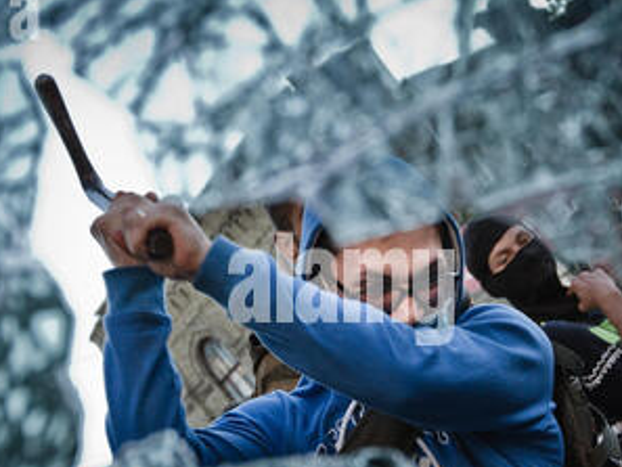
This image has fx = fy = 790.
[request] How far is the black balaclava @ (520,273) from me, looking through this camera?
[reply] about 73 in
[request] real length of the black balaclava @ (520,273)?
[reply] about 14 in
